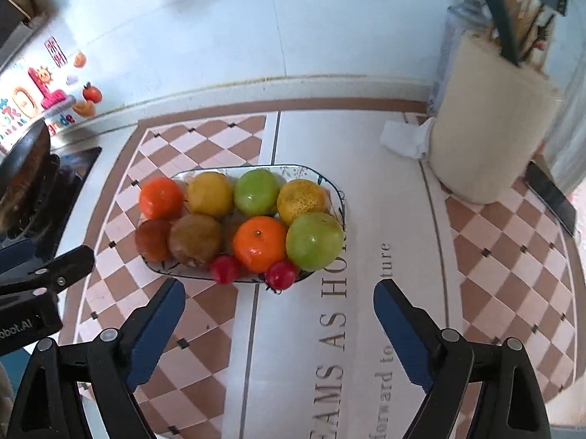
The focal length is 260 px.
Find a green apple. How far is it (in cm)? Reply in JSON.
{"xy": [316, 237], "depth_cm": 22.8}
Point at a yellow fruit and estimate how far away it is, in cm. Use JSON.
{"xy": [299, 196], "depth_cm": 26.6}
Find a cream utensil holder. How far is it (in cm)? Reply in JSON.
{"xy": [466, 156], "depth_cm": 25.3}
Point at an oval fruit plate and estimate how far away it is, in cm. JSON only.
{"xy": [285, 173], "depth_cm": 33.4}
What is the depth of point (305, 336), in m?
0.251
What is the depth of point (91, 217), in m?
0.385
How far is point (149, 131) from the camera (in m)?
0.479
